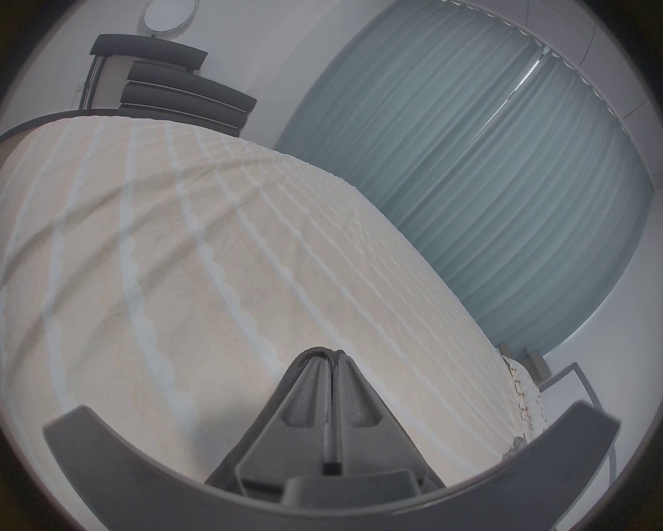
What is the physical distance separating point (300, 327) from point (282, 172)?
440 mm

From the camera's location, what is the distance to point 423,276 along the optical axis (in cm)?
64.8

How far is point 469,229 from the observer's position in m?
1.03

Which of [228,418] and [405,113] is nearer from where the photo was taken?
[228,418]

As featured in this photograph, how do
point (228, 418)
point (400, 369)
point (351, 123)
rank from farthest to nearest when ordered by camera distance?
point (351, 123) > point (400, 369) > point (228, 418)

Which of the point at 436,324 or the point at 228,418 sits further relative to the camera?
the point at 436,324

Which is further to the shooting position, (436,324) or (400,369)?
(436,324)

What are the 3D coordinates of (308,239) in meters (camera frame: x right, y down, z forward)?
(-0.036, -0.044, 0.299)

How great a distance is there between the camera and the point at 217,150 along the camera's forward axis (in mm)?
314

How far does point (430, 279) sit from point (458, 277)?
26.07 inches

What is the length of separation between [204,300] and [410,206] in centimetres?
137.6

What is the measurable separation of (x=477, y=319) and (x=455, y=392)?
3.945 feet

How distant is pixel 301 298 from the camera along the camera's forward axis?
20.2cm

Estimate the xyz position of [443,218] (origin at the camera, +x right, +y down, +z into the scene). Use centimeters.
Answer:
(80.0, -33.1, 111.3)

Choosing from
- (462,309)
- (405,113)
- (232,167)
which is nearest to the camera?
(232,167)

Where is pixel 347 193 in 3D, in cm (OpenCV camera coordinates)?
(8.1, -33.5, 79.6)

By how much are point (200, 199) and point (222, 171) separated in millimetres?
116

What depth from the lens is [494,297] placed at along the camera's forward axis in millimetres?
990

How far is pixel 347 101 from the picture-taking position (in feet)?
4.18

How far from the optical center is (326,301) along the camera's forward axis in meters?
0.22

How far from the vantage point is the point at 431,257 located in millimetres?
1207

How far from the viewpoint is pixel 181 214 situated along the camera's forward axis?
0.17m

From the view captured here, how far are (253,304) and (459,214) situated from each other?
4.483ft
